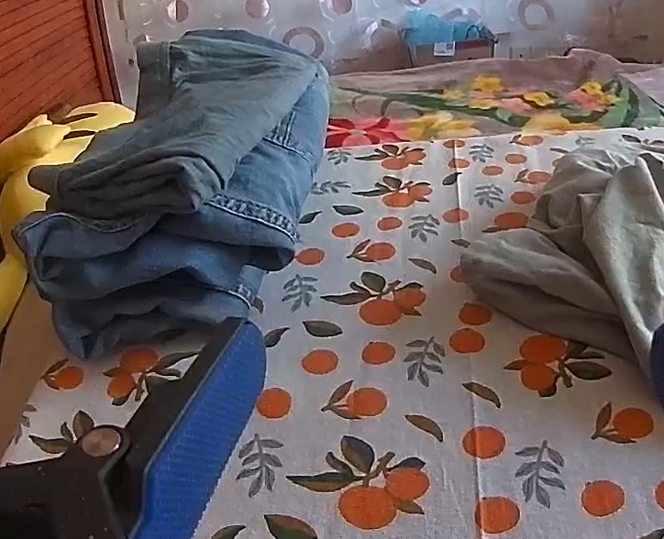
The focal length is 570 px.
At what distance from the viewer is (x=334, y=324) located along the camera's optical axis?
35.1 centimetres

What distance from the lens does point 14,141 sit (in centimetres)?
74.5

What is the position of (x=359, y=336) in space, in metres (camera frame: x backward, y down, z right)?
(-0.340, 0.040, 0.016)

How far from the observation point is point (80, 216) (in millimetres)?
317

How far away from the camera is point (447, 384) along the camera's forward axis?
0.983ft

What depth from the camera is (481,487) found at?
245mm

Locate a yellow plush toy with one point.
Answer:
(30, 162)

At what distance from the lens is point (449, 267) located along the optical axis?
0.379 m

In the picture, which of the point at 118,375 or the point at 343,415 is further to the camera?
the point at 118,375

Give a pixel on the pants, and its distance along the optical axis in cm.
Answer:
(663, 254), 30.0 cm

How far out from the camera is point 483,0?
1.967 metres

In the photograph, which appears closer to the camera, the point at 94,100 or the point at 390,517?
the point at 390,517

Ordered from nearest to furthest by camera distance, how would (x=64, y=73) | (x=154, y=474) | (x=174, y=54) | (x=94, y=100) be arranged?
1. (x=154, y=474)
2. (x=174, y=54)
3. (x=64, y=73)
4. (x=94, y=100)

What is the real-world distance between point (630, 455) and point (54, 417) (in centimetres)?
31.9

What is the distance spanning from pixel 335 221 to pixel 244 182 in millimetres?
128

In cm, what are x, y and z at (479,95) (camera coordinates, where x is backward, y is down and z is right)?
(-127.1, -41.3, 34.5)

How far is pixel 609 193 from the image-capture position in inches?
12.78

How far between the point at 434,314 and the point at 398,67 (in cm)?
196.7

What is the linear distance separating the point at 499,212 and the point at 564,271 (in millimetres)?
130
